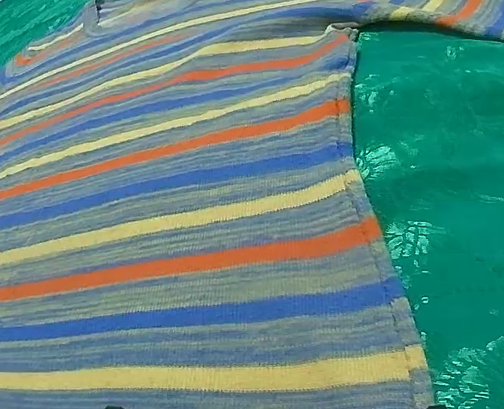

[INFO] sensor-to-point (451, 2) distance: 275 millimetres
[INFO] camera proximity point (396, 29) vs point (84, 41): Point (396, 29)
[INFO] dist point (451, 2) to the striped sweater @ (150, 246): 260 millimetres
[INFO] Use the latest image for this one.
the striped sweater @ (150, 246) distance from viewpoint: 201 millimetres
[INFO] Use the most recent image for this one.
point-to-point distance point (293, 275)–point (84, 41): 380 millimetres
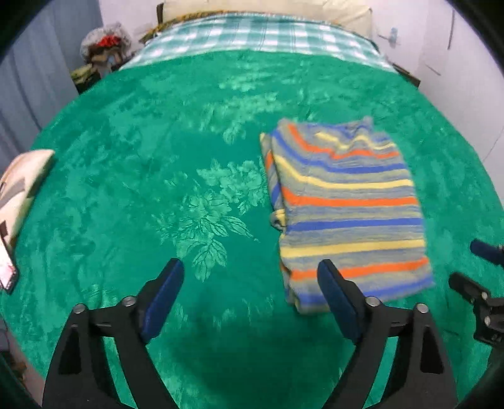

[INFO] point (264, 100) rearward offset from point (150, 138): 51 millimetres
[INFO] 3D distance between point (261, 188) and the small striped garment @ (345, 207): 95 millimetres
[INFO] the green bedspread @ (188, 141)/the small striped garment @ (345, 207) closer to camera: The small striped garment
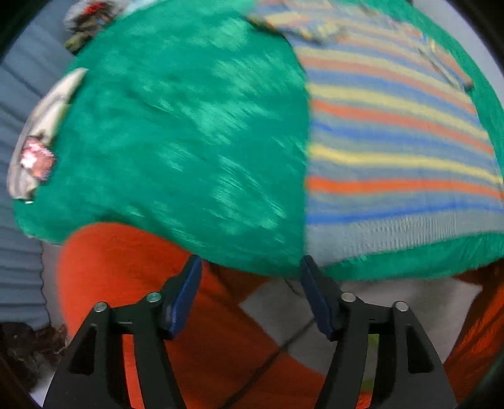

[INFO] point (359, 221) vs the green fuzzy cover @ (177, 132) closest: Point (359, 221)
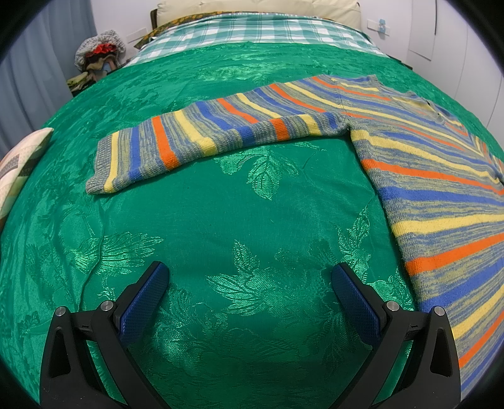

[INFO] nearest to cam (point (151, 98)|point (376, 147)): Point (376, 147)
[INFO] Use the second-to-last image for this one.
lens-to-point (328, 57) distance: 175 millimetres
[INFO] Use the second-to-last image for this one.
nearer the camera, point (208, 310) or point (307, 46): Point (208, 310)
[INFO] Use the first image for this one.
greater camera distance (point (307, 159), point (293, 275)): Point (307, 159)
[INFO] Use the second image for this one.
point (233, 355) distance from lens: 123 millimetres
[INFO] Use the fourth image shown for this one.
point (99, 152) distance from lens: 158 millimetres
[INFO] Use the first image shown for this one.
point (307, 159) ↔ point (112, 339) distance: 118 millimetres
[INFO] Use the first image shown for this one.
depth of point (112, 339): 173 millimetres
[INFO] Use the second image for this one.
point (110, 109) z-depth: 381 millimetres
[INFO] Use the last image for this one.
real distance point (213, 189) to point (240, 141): 45 millimetres
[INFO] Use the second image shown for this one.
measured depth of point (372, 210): 189 millimetres
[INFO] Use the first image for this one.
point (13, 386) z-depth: 171 millimetres
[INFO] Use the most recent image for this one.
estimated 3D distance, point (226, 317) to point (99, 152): 204 millimetres
